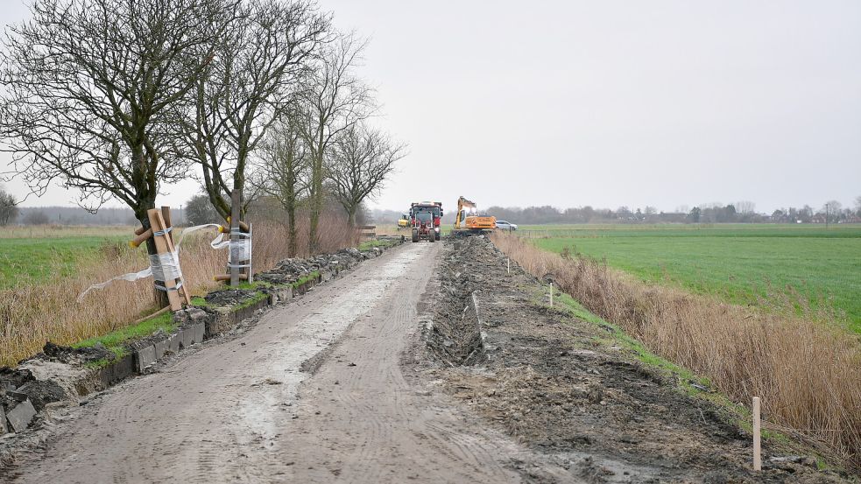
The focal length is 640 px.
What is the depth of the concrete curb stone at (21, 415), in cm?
635.5
